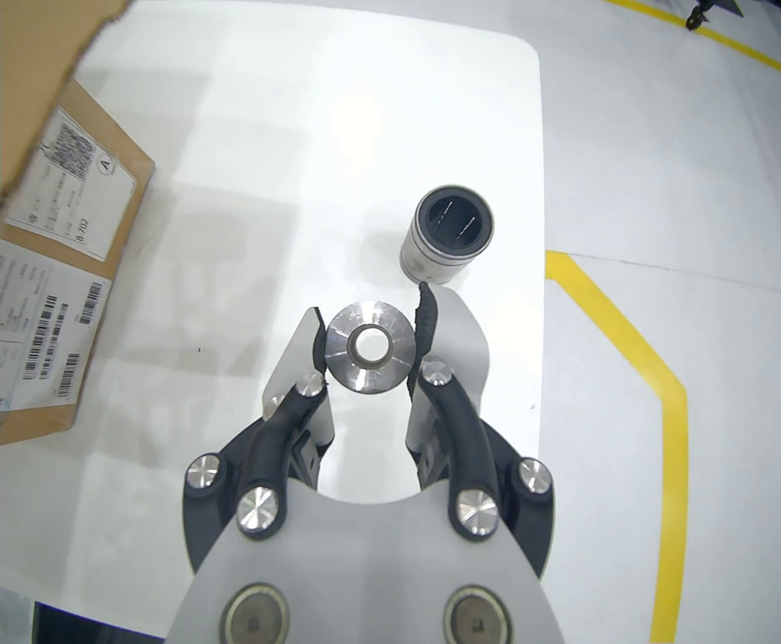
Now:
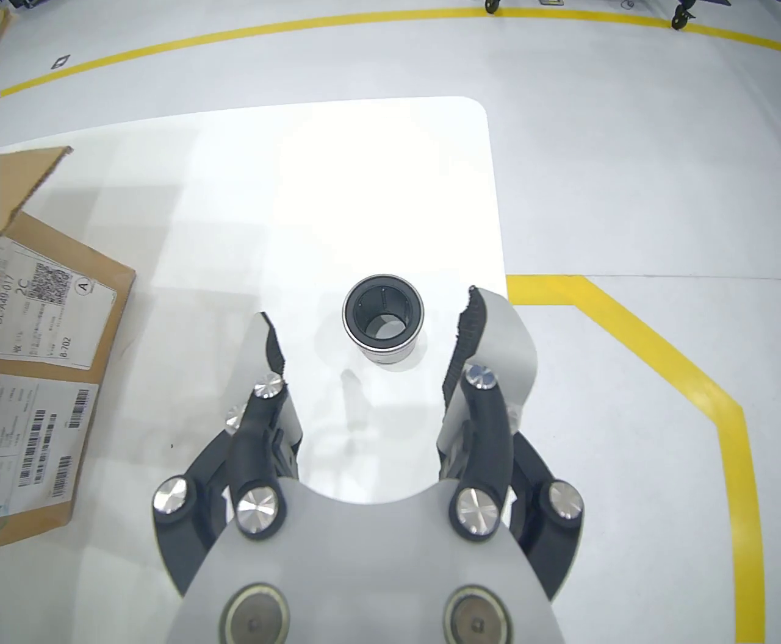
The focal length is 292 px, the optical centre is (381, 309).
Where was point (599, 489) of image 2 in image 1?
[555, 446]
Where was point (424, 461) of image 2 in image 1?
hidden
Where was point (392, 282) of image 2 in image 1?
[465, 195]
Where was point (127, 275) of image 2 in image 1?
[148, 165]
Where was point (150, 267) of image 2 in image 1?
[172, 161]
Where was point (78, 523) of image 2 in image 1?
[82, 429]
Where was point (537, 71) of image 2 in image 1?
[554, 43]
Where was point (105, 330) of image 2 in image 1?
[122, 221]
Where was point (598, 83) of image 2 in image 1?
[609, 67]
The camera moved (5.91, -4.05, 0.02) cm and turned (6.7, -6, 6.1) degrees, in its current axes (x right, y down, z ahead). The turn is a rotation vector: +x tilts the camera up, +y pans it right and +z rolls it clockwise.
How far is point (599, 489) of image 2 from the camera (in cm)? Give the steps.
Same point in image 1: (555, 446)
Lens distortion: too large to triangulate
Estimated depth ~ 68.8 cm
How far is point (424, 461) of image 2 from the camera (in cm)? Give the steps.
Same point in image 1: hidden, so can't triangulate
Estimated depth ~ 21.5 cm
